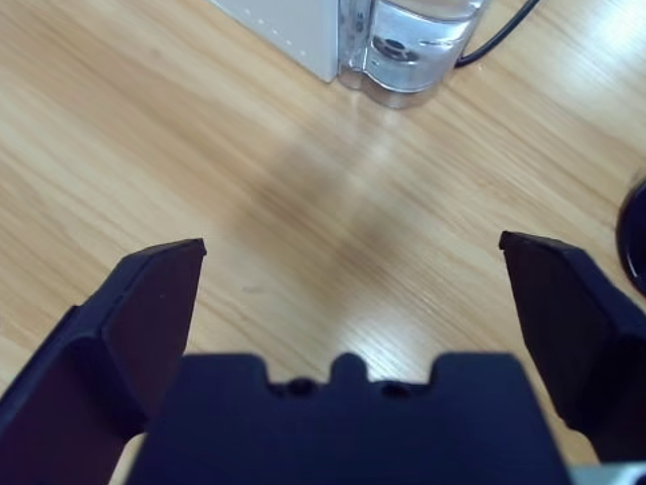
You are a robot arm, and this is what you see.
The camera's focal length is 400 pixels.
Need depth of point (x=299, y=0) from the camera. [cm] Reply in plain English.
=> Along the camera's viewing axis, point (x=299, y=0) is 22.6 centimetres out.
So how far away from us is point (x=639, y=28) in this picture in cm? Reply in plain English.
=> The depth of point (x=639, y=28) is 29.5 centimetres.
Which is at less depth: point (x=106, y=338) or point (x=447, y=143)? Reply in plain English.
=> For point (x=106, y=338) versus point (x=447, y=143), closer to the camera is point (x=106, y=338).
Range to point (x=550, y=199) in cm? Reply in plain English.
=> Measured from the camera, point (x=550, y=199) is 28.2 centimetres away.
